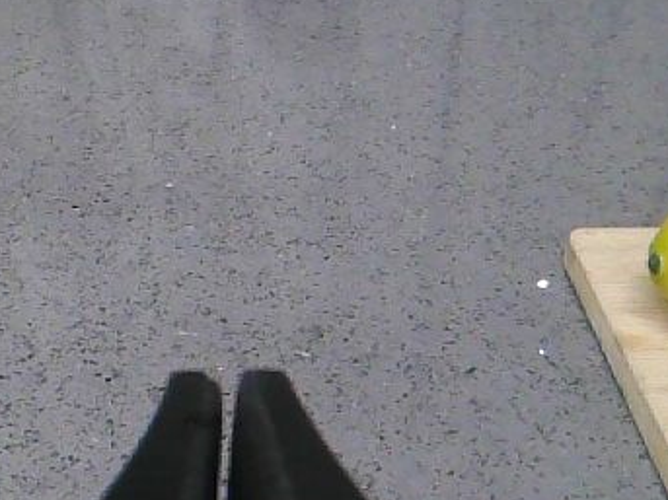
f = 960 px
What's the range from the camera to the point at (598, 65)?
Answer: 62 centimetres
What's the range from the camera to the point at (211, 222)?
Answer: 47 centimetres
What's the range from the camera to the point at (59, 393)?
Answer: 37 centimetres
